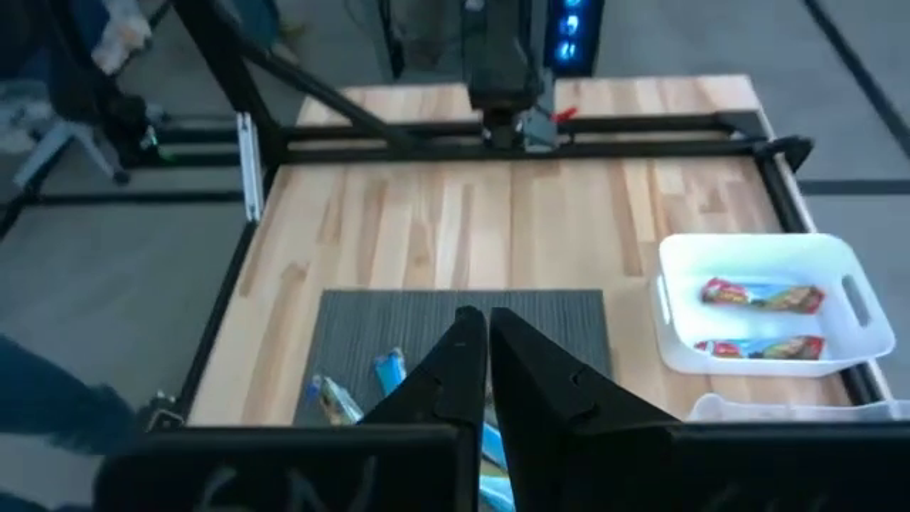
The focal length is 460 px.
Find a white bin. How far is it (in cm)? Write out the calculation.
Position in the image: (811, 258)
Endpoints: (773, 235), (774, 375)
Size in the image = sqrt((774 - 773)**2 + (375 - 235)**2) = 140 px
Real size ~ 14.9 cm
Depth = focal length * real size / size in the image = 460 * 14.9 / 140 = 49.0 cm
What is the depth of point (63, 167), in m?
2.080
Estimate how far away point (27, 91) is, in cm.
162.2
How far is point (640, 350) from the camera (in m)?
0.525
